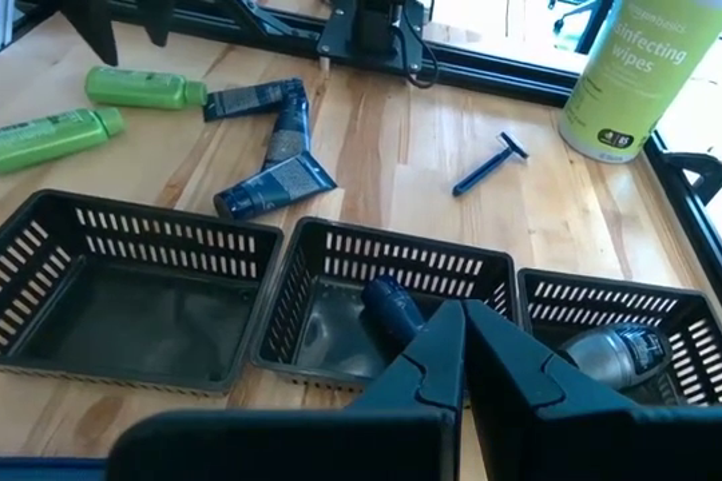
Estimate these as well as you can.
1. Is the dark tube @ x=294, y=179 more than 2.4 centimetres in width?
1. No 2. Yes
2
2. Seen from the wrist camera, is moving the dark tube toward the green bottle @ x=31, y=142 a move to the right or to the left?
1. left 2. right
1
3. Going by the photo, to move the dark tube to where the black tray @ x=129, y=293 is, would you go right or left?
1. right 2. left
2
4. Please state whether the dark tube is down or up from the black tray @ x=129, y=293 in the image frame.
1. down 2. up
2
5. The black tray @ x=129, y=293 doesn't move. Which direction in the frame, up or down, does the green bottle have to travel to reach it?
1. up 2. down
2
